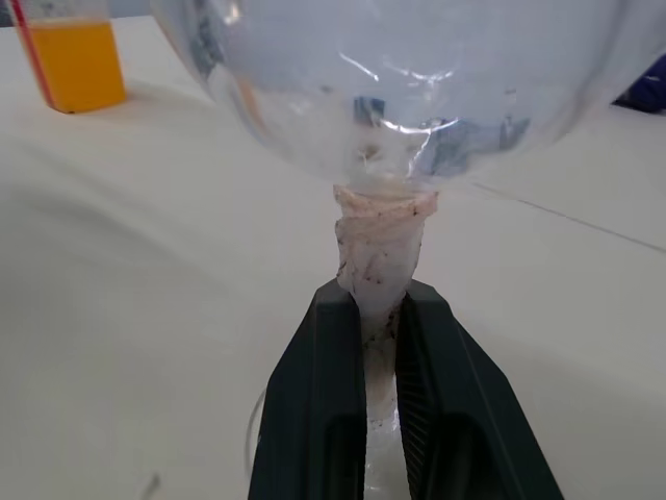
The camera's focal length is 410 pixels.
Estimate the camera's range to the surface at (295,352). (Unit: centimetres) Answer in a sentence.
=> In this image, the depth of the surface at (295,352) is roughly 7.0 cm.
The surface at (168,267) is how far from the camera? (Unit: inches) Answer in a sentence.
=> The camera is separated from the surface at (168,267) by 7.5 in.
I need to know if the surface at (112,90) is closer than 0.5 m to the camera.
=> Yes
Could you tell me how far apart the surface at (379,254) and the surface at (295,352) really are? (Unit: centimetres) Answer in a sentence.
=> The 3D distance between the surface at (379,254) and the surface at (295,352) comes to 2.3 cm.
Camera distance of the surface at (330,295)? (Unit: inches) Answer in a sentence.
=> The depth of the surface at (330,295) is 3.2 in.
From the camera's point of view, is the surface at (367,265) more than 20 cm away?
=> No
